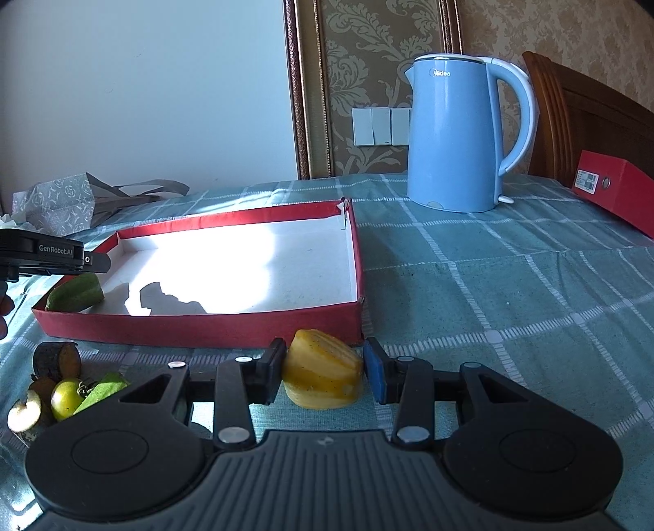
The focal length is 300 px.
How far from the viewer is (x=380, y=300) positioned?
0.24 m

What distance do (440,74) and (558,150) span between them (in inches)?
19.84

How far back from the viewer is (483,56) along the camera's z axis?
0.58 m

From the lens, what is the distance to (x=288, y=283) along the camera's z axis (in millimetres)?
264

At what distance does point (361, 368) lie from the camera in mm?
128

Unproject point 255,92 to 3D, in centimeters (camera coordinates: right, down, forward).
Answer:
(-16.0, -41.8, 61.5)

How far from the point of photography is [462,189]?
38.9 cm

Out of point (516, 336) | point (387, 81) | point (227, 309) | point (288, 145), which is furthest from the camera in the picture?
point (288, 145)

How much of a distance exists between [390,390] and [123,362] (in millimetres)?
200

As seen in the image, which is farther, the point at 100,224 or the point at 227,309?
the point at 100,224

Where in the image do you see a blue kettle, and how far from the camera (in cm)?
[458, 135], 36.3 cm

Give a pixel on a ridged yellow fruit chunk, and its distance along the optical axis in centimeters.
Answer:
(323, 376), 12.0 centimeters

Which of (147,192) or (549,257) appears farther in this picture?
(147,192)

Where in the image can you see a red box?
[613, 192]

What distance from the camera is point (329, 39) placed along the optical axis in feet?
1.74

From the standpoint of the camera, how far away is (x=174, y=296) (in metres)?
0.26

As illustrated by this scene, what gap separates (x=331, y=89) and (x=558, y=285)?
1.926ft

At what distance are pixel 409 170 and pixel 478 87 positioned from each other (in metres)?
0.17

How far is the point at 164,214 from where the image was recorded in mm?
501

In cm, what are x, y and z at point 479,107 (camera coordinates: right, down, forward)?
(21.4, -22.6, 33.8)

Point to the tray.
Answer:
(196, 327)
